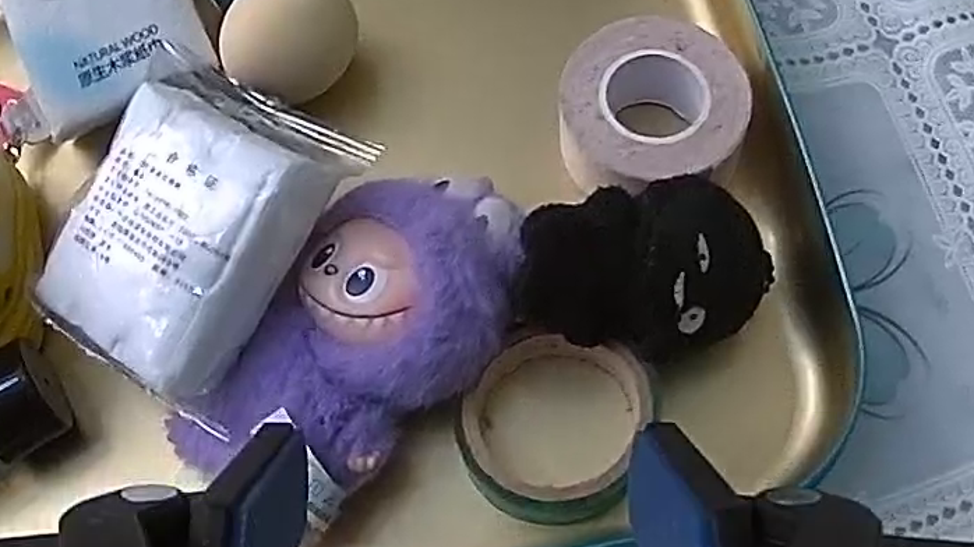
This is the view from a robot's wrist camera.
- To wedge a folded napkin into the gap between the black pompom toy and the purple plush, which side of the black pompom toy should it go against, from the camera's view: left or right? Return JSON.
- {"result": "left"}
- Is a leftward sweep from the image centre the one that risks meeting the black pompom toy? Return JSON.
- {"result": "no"}
